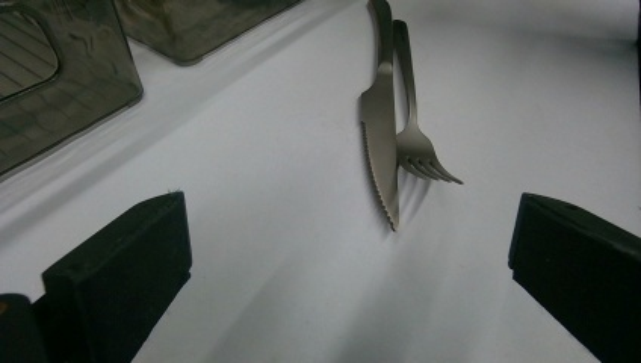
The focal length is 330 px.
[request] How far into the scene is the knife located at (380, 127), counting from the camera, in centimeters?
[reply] 19.0 cm
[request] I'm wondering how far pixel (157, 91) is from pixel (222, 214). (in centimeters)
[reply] 9.4 cm
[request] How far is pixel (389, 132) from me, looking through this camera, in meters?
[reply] 0.188 m
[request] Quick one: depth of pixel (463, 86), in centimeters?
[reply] 23.1 cm
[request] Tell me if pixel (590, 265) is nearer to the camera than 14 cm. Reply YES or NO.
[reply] YES
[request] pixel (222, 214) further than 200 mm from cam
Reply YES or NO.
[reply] NO
